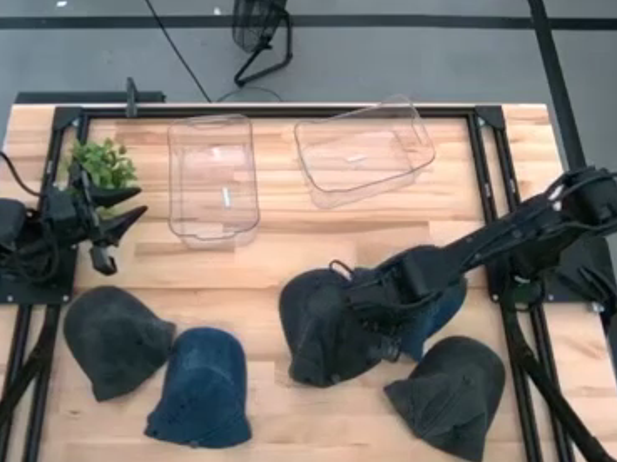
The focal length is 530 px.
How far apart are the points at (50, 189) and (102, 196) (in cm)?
8.3
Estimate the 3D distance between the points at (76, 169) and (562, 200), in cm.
71.1
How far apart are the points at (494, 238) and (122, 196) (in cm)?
55.0
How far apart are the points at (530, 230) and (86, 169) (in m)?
0.662
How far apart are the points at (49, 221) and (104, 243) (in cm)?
9.0
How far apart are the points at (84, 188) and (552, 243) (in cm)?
73.1
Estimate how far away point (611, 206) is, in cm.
66.1
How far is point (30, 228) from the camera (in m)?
0.775
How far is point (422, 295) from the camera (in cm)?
74.0
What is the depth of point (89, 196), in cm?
83.4
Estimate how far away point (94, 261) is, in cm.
77.4
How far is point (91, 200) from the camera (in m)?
0.832
